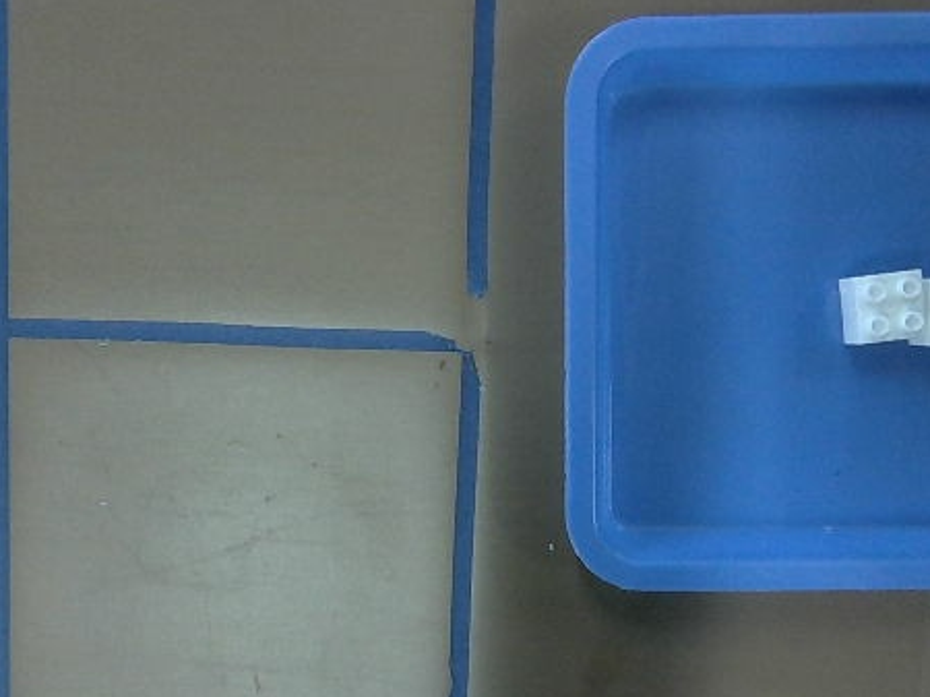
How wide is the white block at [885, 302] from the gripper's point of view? approx. 1.4 inches
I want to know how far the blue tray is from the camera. approx. 18.4 inches
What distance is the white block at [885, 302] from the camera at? approx. 17.7 inches
